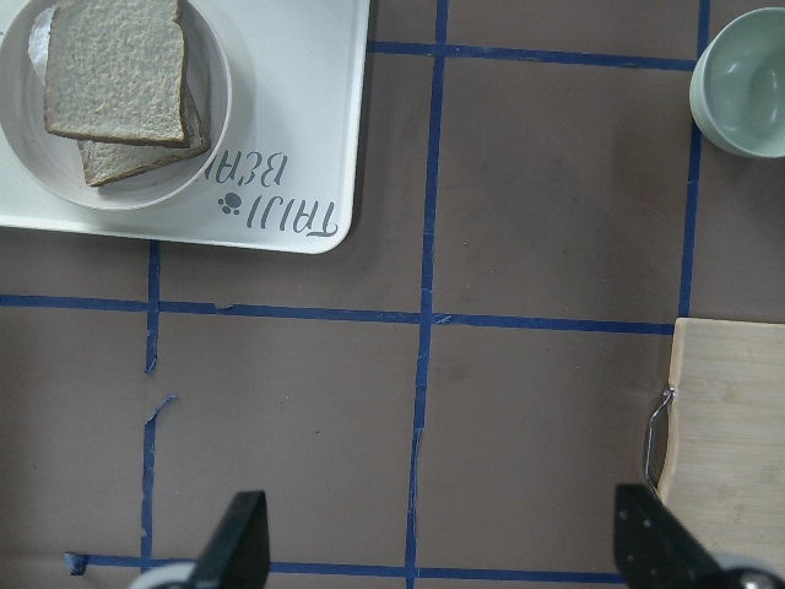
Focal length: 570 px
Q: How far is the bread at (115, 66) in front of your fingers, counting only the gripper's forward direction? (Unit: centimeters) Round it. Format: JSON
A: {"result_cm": 32}
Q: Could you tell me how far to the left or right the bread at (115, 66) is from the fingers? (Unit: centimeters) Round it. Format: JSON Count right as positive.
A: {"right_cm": -24}
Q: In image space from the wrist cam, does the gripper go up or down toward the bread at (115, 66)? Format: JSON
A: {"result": "up"}
